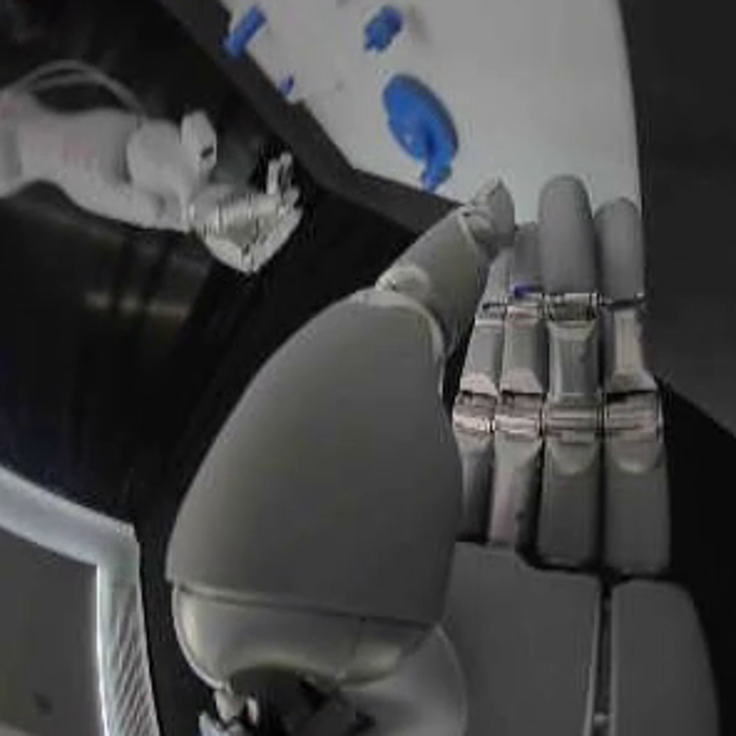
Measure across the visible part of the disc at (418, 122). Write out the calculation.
Real size ≈ 6.1 cm
Opposite edges: (391, 80), (449, 170)
Apparent size = √((449 − 391)² + (170 − 80)²) = 107 px
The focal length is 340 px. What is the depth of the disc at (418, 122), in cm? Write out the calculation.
Depth = focal length × real size ÷ apparent size = 340 × 6.1 ÷ 107 = 19.4 cm
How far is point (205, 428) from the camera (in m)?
1.307
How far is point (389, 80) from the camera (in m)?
0.190
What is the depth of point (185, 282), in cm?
118.0
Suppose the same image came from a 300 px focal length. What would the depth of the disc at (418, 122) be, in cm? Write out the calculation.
Depth = focal length × real size ÷ apparent size = 300 × 6.1 ÷ 107 = 17.1 cm
